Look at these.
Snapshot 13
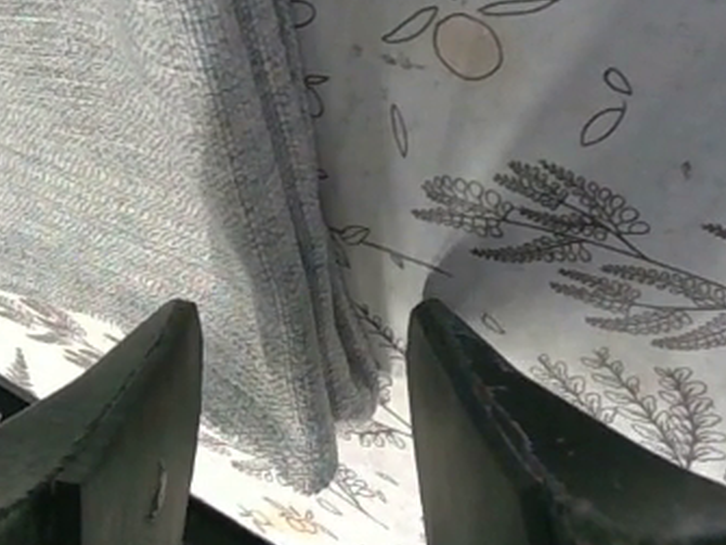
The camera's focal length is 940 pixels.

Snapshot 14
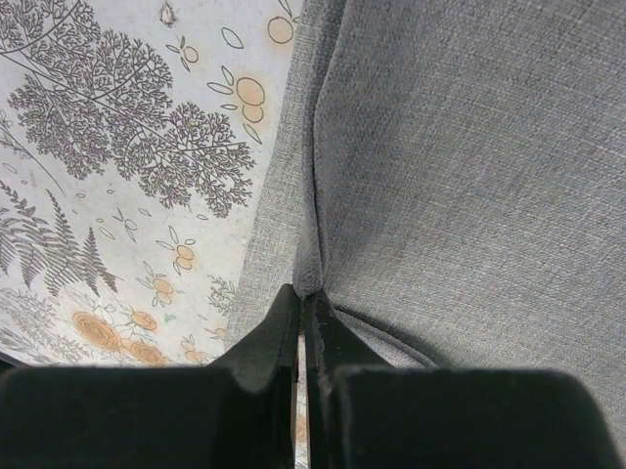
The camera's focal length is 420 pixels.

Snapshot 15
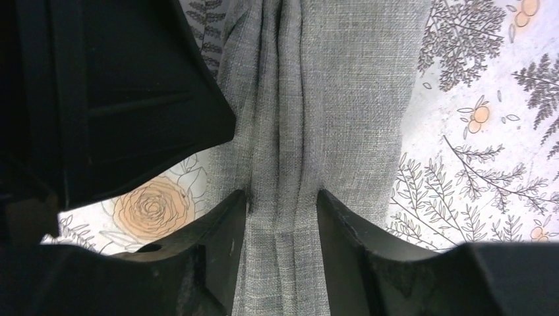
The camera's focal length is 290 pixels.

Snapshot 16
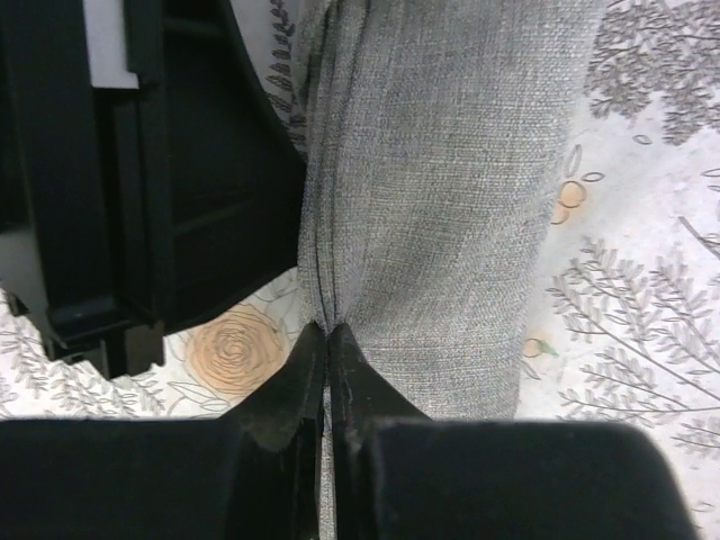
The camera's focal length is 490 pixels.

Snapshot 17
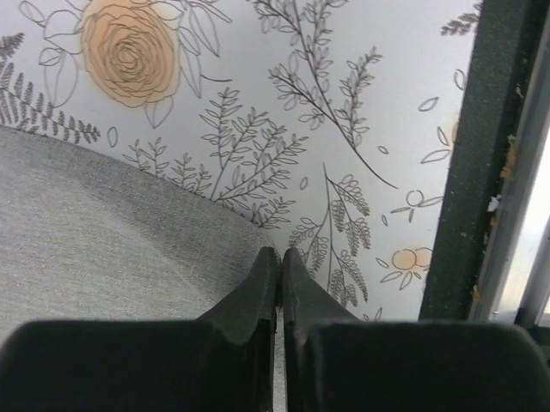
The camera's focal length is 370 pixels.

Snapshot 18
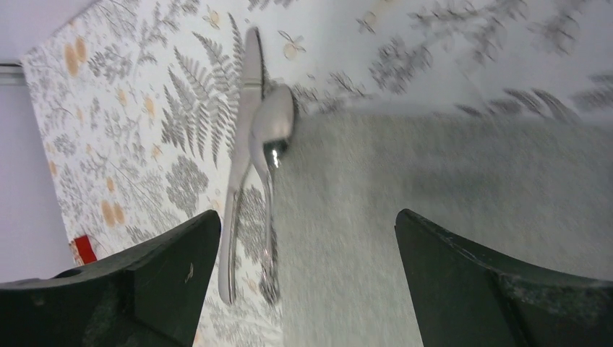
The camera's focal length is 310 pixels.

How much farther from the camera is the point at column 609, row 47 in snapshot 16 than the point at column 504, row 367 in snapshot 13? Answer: 5.0 centimeters
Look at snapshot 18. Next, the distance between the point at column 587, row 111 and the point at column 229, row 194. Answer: 21.3 centimeters
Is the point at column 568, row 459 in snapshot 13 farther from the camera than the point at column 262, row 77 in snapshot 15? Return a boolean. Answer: false
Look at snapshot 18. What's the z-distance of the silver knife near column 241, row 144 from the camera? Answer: 22.0 centimeters
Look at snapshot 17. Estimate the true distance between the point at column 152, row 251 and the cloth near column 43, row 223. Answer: 5.9 centimeters
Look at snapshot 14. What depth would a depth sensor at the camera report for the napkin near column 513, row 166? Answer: 13.6 centimeters
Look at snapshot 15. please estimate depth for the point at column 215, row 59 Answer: 13.5 centimeters
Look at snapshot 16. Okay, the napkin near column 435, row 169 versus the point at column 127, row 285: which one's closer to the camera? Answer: the point at column 127, row 285
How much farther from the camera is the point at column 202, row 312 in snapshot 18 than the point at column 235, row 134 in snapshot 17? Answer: 17.2 centimeters
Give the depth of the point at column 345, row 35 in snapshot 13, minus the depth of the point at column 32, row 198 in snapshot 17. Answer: -6.0 centimeters
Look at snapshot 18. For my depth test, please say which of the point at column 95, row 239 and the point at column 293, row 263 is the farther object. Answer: the point at column 95, row 239
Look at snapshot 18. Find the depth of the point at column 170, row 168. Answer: 29.5 centimeters
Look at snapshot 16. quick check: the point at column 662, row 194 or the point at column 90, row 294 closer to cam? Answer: the point at column 90, row 294
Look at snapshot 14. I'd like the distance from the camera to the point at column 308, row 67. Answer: 13.8 centimeters
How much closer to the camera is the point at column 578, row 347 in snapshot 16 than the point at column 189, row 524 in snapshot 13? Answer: 8.5 centimeters
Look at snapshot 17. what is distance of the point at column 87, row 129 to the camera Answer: 16.1 centimeters
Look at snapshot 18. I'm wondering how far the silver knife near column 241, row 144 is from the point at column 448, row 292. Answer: 16.5 centimeters
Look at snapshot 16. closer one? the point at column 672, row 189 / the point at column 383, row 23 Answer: the point at column 383, row 23
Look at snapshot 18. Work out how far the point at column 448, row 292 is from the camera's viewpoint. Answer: 9.4 centimeters
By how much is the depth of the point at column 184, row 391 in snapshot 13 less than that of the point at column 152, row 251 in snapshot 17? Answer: 5.1 centimeters
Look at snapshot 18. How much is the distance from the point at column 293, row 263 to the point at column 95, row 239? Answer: 42.3 centimeters
